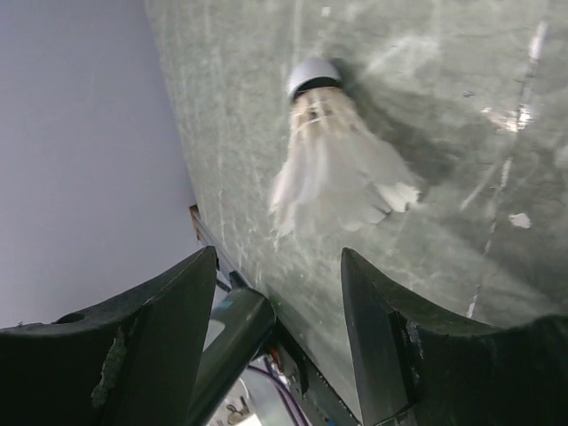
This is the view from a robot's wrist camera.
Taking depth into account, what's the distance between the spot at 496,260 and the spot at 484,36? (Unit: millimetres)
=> 80 mm
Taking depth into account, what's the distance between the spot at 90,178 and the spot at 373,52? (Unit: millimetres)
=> 534 mm
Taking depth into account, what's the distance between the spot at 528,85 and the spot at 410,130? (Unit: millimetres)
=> 49 mm
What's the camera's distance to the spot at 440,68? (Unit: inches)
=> 5.0 in
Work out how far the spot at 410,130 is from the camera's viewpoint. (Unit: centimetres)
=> 14.8 cm
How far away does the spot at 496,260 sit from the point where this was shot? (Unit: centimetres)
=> 13.3 cm
